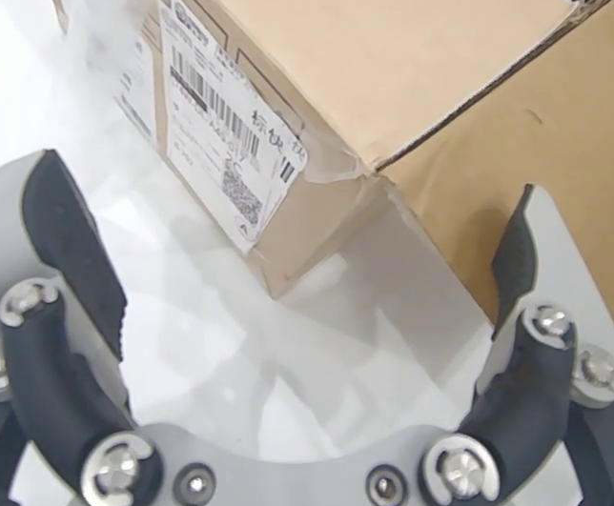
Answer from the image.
(1) Can you tell how far the surface at 152,69 is from the camera?
Options: 30.6 cm | 19.3 cm | 7.7 cm | 12.1 cm
Solution: 19.3 cm
(2) How much extra depth does the surface at 182,290 have over the surface at 289,259?
Options: 2.3 cm | 4.4 cm | 8.1 cm | 15.0 cm
Solution: 4.4 cm
(3) What's the camera depth reading for the surface at 214,175?
Options: 10.3 cm | 21.4 cm
Solution: 21.4 cm
